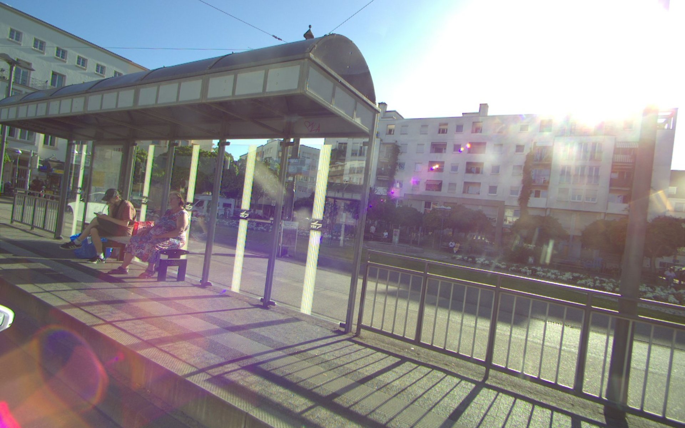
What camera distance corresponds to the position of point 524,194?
152 ft

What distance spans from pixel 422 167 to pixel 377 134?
5207 centimetres

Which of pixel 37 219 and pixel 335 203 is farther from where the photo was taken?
pixel 335 203

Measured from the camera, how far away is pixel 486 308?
332 inches

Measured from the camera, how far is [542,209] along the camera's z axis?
151ft

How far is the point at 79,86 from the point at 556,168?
50144 mm

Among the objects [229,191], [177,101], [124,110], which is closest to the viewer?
[177,101]

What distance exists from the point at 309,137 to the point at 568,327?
692 cm

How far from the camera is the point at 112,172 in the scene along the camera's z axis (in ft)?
22.7

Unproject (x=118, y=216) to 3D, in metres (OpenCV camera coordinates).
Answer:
(-3.86, -0.12, 6.05)

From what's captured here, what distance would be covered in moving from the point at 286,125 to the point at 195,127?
4.44ft

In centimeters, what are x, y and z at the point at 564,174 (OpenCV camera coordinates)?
(3023, -641, 4824)

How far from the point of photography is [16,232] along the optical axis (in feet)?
27.2

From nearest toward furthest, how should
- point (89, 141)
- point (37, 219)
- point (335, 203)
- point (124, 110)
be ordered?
point (124, 110)
point (89, 141)
point (37, 219)
point (335, 203)

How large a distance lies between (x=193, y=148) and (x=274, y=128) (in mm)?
1703

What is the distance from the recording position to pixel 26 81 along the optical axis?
123 feet

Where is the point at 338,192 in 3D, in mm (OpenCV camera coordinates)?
(-519, -2912, 34655)

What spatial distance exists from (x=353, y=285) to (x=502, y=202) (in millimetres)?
45331

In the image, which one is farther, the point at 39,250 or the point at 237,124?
the point at 39,250

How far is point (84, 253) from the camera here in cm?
601

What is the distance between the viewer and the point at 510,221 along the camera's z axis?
48.2 m

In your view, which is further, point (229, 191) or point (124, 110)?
point (229, 191)

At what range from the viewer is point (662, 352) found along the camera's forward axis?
6.01 metres
